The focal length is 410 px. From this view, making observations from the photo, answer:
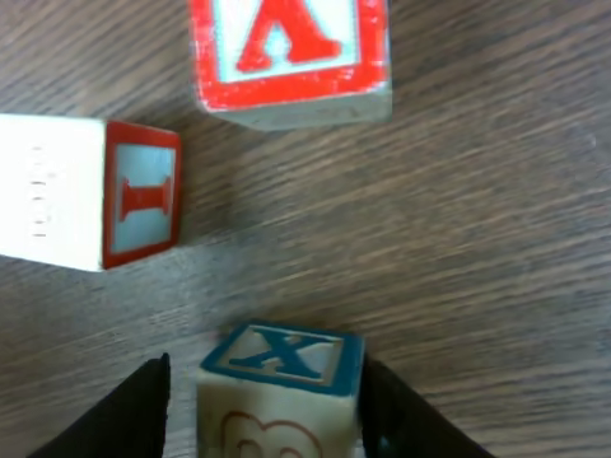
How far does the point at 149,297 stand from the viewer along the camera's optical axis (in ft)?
0.36

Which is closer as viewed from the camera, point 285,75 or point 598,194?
point 285,75

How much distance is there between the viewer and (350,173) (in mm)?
95

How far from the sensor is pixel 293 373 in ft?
0.27

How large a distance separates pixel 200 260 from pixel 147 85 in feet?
0.15

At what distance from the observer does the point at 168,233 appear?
10.0 centimetres

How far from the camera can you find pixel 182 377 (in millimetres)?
110

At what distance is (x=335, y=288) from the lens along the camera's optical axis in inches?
3.88

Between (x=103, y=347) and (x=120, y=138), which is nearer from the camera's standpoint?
(x=120, y=138)

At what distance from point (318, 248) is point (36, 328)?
0.301 feet

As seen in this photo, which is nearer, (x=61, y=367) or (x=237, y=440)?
(x=237, y=440)

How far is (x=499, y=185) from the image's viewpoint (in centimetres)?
8.9

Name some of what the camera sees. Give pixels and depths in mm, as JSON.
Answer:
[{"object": "alphabet block", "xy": [155, 191], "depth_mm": 92}, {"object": "red-framed cube", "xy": [289, 51], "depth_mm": 64}]

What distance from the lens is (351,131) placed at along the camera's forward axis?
0.09m

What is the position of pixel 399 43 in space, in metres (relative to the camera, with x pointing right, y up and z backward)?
(0.020, 0.039, -0.089)

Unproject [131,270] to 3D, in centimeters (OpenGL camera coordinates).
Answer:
(-4.8, -1.1, -10.9)

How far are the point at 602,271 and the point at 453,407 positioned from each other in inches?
1.65

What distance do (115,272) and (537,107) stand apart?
108mm
